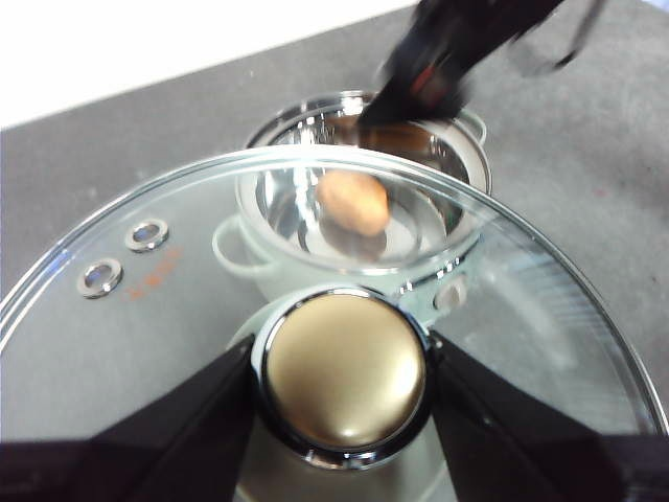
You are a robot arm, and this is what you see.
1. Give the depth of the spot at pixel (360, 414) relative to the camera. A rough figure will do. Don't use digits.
Ten centimetres
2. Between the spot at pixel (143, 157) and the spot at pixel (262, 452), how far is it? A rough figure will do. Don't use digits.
Sixty-four centimetres
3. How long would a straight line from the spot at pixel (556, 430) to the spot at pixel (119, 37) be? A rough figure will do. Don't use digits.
Eighty-one centimetres
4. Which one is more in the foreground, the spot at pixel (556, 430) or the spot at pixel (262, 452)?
The spot at pixel (556, 430)
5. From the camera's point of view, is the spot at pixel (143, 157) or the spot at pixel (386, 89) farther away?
The spot at pixel (143, 157)
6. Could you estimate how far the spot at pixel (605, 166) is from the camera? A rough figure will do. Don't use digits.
Sixty-four centimetres
